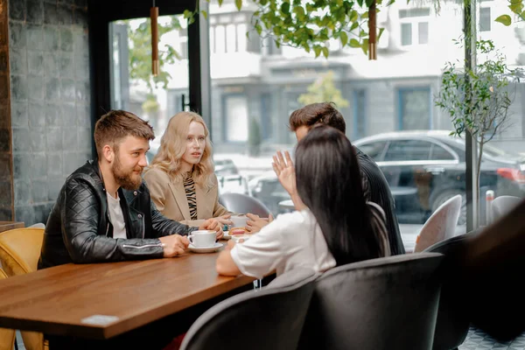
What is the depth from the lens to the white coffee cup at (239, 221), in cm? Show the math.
Opposite edges: (229, 219), (247, 219)
Real size parallel to the image plane ≈ 9.0 cm
Apparent size = 247 - 229 = 18 px
Focal length ≈ 680 px
Depth = focal length × real size / apparent size = 680 × 9.0 / 18 = 340.0 cm
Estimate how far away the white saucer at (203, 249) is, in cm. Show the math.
Opposite edges: (188, 248), (223, 246)
Real size parallel to the image plane ≈ 14.5 cm
Apparent size = √((223 - 188)² + (248 - 246)²) = 35 px
Depth = focal length × real size / apparent size = 680 × 14.5 / 35 = 281.7 cm
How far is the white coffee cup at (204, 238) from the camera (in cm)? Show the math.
Opposite edges: (189, 238), (216, 237)
Real size parallel to the image plane ≈ 11.6 cm
Apparent size = √((216 - 189)² + (238 - 237)²) = 27 px
Depth = focal length × real size / apparent size = 680 × 11.6 / 27 = 292.1 cm
